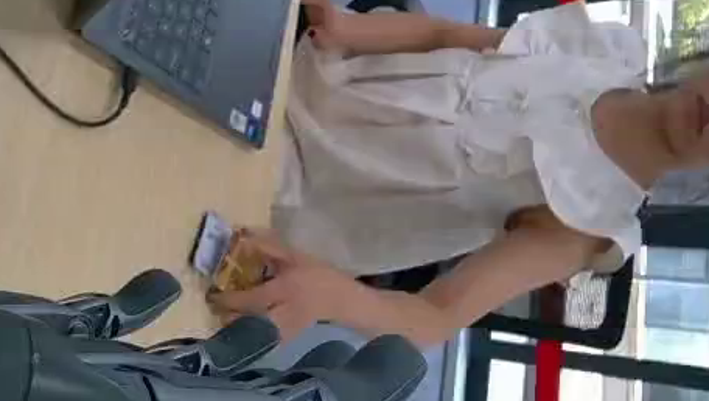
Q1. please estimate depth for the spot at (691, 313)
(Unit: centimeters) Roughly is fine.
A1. 329 cm

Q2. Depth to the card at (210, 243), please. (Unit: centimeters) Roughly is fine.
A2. 62 cm

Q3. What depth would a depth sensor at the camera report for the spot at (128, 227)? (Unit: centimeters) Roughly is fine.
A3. 53 cm

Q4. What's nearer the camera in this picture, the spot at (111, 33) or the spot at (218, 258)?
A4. the spot at (111, 33)

